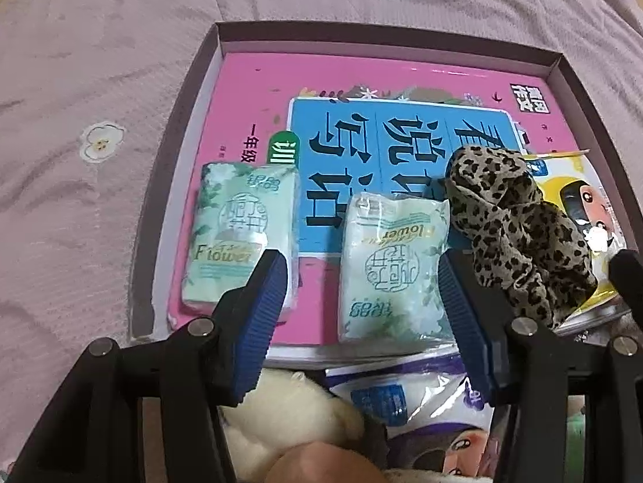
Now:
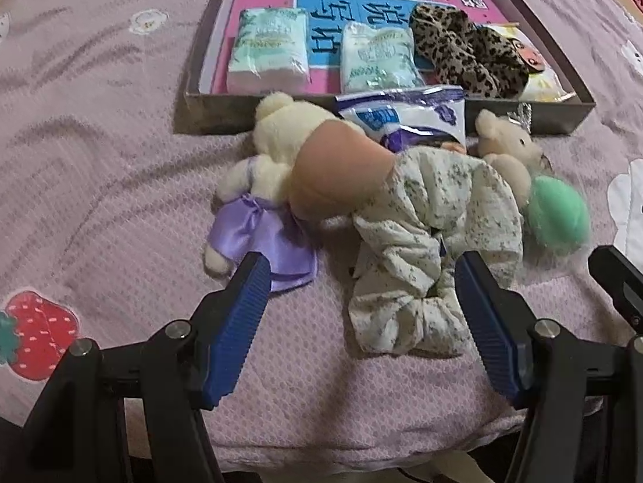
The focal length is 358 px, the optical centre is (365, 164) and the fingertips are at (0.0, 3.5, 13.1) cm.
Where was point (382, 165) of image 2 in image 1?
out of view
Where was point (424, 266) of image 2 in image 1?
out of view
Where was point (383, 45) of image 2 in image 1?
[404, 255]
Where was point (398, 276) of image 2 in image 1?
out of view
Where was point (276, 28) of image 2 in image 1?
[245, 220]
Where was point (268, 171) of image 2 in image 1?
[242, 451]
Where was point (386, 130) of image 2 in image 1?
[389, 431]
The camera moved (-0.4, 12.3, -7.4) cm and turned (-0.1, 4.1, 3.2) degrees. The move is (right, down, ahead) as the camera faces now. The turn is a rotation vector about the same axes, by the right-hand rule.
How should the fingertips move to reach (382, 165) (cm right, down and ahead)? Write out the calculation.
Same point in image 1: out of view, so can't triangulate
Depth by eye ≈ 15.8 cm
Right of the camera = (x − centre x) × depth / focal length = (382 − 365) × 15.8 / 358 = 0.8 cm
Down from the camera = (y − centre y) × depth / focal length = (165 − 164) × 15.8 / 358 = 0.0 cm
From the fingertips = (right, down, depth) − fingertips = (0.8, 0.0, 15.8) − (0.0, 3.5, 13.1) = (0.8, -3.5, 2.7) cm
Between the fingers? no
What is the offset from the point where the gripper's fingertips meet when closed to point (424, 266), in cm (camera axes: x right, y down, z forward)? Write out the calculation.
Same point in image 1: out of view, so can't triangulate
Depth by eye ≈ 16.2 cm
Right of the camera ≈ 2.7 cm
Down from the camera ≈ 4.8 cm
From the fingertips = (right, down, depth) − fingertips = (2.7, 4.8, 16.2) − (0.0, 3.5, 13.1) = (2.7, 1.3, 3.1) cm
Between the fingers? no
